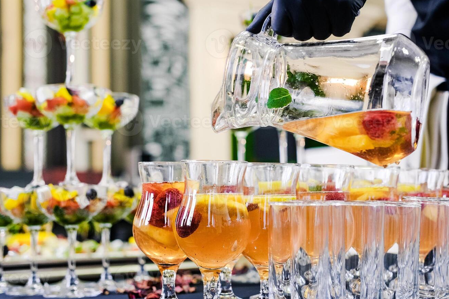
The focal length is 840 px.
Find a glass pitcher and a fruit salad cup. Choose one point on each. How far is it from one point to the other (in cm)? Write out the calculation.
Glass pitcher: at (328, 91), depth ≈ 94.7 cm
Fruit salad cup: at (70, 219), depth ≈ 124.6 cm
Gap across the image ≈ 39.1 cm
Depth gap = 124.6 − 94.7 = 29.9 cm
Straight-line distance = √(gap across the image² + depth gap²) = √(39.1² + 29.9²) = 49.2 cm
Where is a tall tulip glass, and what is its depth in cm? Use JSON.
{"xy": [259, 206], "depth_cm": 101.5}
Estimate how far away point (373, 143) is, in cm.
94.9
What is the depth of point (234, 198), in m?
0.954
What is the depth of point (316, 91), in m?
0.952
